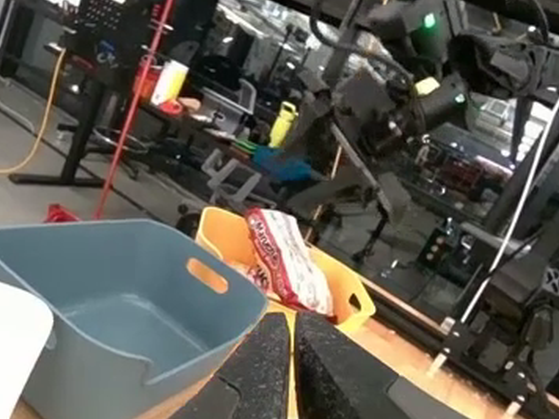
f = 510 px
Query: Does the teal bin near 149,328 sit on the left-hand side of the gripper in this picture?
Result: Yes
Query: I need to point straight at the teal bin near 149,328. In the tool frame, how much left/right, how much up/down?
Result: Shift 9.6 cm left and 18.5 cm down.
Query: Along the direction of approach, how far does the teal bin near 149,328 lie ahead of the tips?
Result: It's 32.6 cm.
